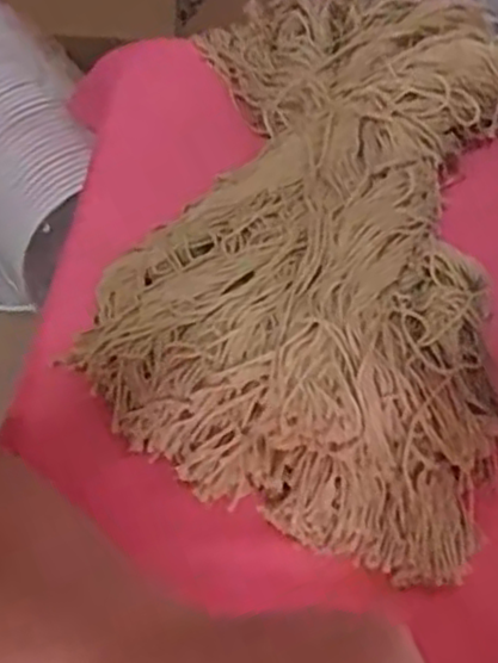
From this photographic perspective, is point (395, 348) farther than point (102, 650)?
Yes

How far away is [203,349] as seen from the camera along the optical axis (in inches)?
15.80

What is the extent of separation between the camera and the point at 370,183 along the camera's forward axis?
436 mm

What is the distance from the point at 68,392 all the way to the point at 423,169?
22.3cm

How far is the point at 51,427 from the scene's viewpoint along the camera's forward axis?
1.380ft

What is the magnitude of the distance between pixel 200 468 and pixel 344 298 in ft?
0.343

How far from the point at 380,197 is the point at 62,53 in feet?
1.893

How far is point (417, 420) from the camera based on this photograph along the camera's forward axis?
0.380m

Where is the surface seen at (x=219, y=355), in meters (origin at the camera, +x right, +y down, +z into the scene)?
(-0.014, 0.012, 0.398)

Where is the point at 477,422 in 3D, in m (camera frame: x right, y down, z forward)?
(0.107, 0.043, 0.397)

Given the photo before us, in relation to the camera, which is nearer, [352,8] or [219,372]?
[219,372]

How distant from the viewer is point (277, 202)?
0.444m

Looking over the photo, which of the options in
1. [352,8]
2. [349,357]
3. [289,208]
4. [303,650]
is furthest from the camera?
[352,8]

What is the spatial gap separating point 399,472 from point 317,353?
6.6cm

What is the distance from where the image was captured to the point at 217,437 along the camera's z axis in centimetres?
39.1

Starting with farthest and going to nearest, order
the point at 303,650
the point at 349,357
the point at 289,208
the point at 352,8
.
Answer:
the point at 352,8 > the point at 289,208 > the point at 349,357 > the point at 303,650

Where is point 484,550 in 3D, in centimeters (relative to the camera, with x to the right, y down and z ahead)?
(10.7, 9.9, 38.4)

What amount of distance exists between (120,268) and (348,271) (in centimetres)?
12.9

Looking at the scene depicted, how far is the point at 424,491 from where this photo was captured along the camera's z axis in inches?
15.06

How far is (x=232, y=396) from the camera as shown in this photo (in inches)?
15.49

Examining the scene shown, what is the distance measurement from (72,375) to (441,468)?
7.35 inches

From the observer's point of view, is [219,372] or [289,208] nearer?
[219,372]

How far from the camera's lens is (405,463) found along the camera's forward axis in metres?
0.382
